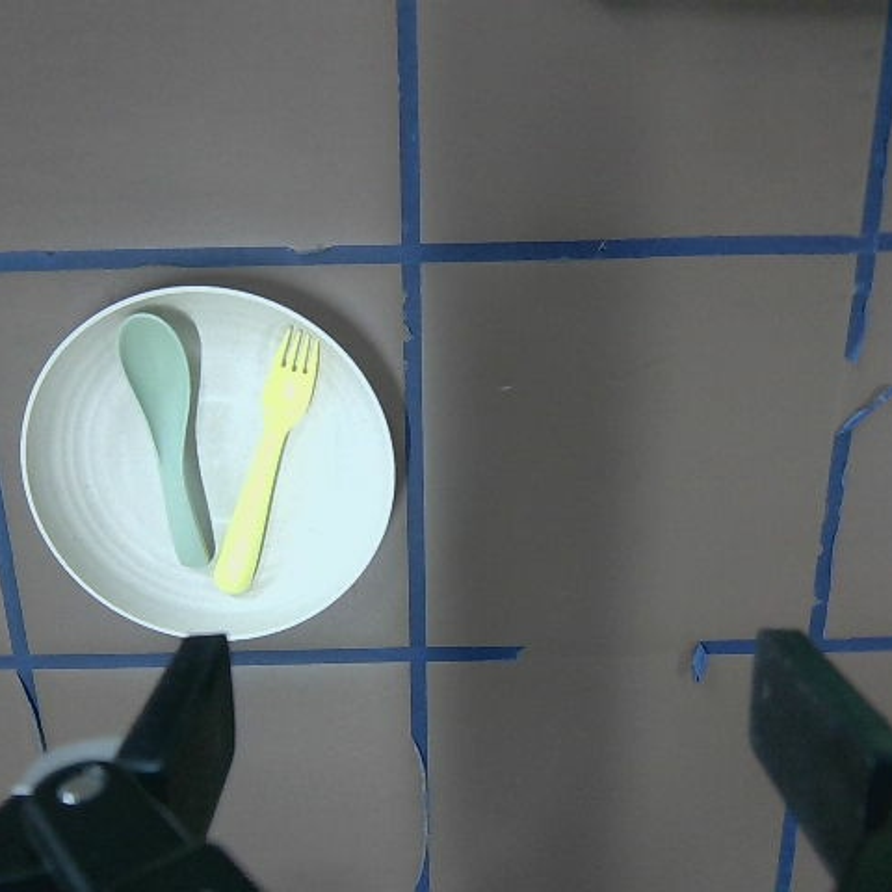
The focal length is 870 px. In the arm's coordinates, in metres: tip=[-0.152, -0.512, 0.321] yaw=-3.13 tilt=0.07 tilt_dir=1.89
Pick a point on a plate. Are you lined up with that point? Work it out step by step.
Plate: pixel (88, 454)
Going straight down, the gripper lands at: (448, 352)
Gap right in the picture ~ -0.201 m
Gap up in the picture ~ -0.054 m
Picture right, in the arm's axes = (cos(yaw), sin(yaw)) = (cos(-3.13), sin(-3.13)) = (-1.000, -0.012)
Picture up, in the arm's axes = (-sin(yaw), cos(yaw)) = (0.012, -1.000)
Move = gap right * picture right + gap up * picture up = -0.201 * (-1.000, -0.012) + (-0.054) * (0.012, -1.000) = (0.200, 0.056) m
New position = tip + move = (-0.152, -0.512) + (0.200, 0.056) = (0.048, -0.456) m
Length of the move = sqrt(0.200**2 + 0.056**2) = 0.208 m
Lined up (within 0.02 m)? 0.208 >= 0.02, so no
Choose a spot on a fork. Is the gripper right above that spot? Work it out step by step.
Fork: pixel (294, 363)
Going straight down, the gripper lands at: (448, 352)
Gap right in the picture ~ -0.082 m
Gap up in the picture ~ -0.003 m
Picture right, in the arm's axes = (cos(yaw), sin(yaw)) = (cos(-3.13), sin(-3.13)) = (-1.000, -0.012)
Picture up, in the arm's axes = (-sin(yaw), cos(yaw)) = (0.012, -1.000)
Move = gap right * picture right + gap up * picture up = -0.082 * (-1.000, -0.012) + (-0.003) * (0.012, -1.000) = (0.082, 0.004) m
New position = tip + move = (-0.152, -0.512) + (0.082, 0.004) = (-0.070, -0.508) m
Length of the move = sqrt(0.082**2 + 0.004**2) = 0.082 m
Lined up (within 0.02 m)? 0.082 >= 0.02, so no
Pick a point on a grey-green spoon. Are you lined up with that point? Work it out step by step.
Grey-green spoon: pixel (155, 361)
Going straight down, the gripper lands at: (448, 352)
Gap right in the picture ~ -0.157 m
Gap up in the picture ~ -0.001 m
Picture right, in the arm's axes = (cos(yaw), sin(yaw)) = (cos(-3.13), sin(-3.13)) = (-1.000, -0.012)
Picture up, in the arm's axes = (-sin(yaw), cos(yaw)) = (0.012, -1.000)
Move = gap right * picture right + gap up * picture up = -0.157 * (-1.000, -0.012) + (-0.001) * (0.012, -1.000) = (0.157, 0.003) m
New position = tip + move = (-0.152, -0.512) + (0.157, 0.003) = (0.005, -0.509) m
Length of the move = sqrt(0.157**2 + 0.003**2) = 0.157 m
Lined up (within 0.02 m)? 0.157 >= 0.02, so no
